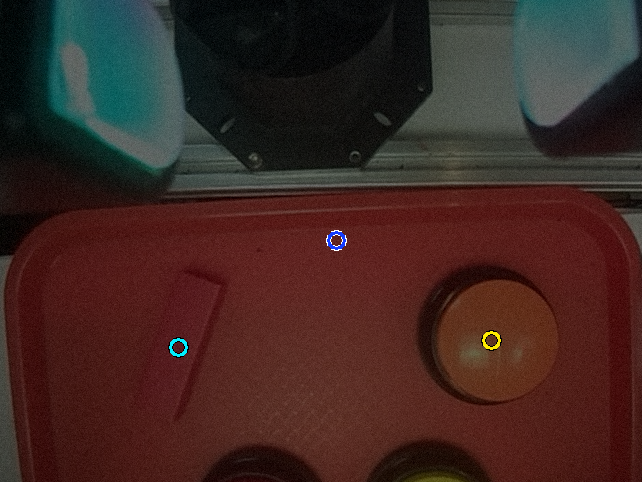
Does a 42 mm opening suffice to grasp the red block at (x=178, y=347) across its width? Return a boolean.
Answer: True
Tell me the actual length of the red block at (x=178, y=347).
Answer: At its longest, the red block at (x=178, y=347) measures roughly 92 mm.
